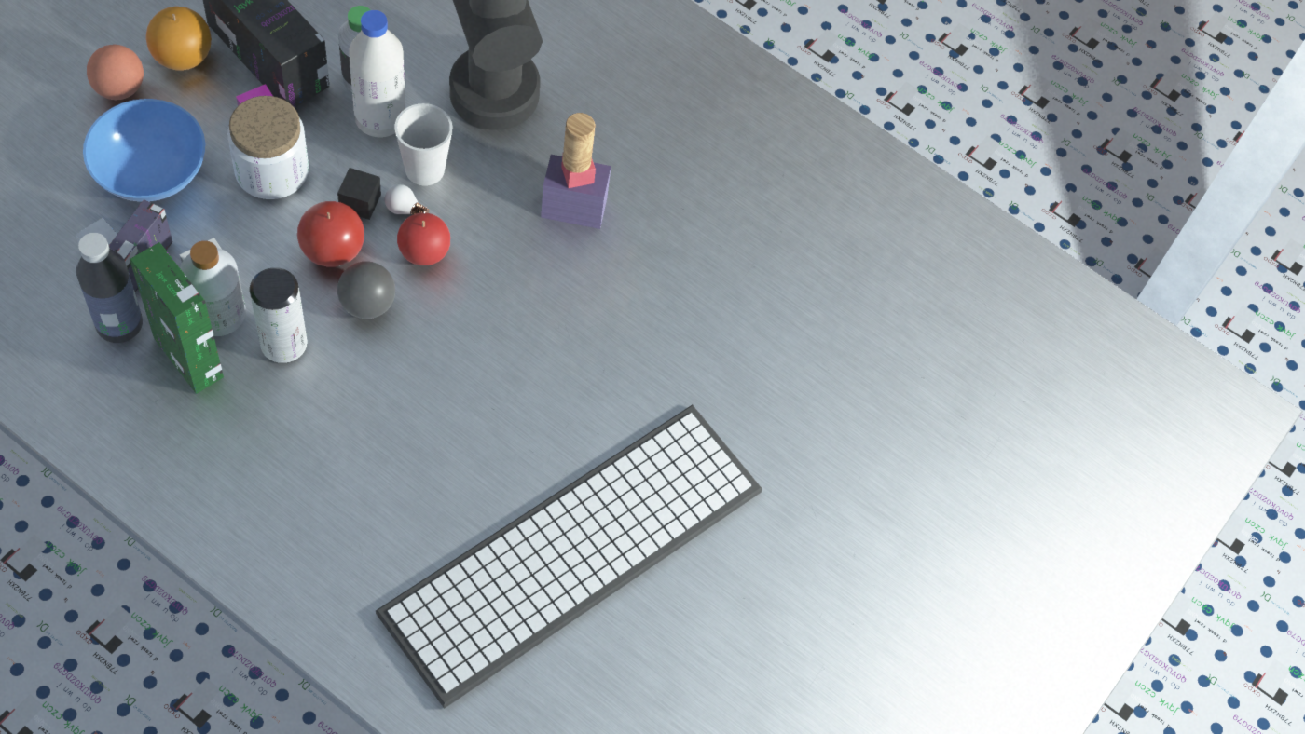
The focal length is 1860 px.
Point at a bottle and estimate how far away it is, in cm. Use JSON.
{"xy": [377, 76], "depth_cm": 218.8}
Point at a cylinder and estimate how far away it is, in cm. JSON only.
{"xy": [578, 142], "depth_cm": 212.2}
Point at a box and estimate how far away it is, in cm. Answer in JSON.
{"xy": [177, 317], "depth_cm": 195.8}
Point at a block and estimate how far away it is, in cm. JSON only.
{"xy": [360, 192], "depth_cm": 221.2}
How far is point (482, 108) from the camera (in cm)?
228.9
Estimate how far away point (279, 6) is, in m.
2.257
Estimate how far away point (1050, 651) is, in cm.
206.3
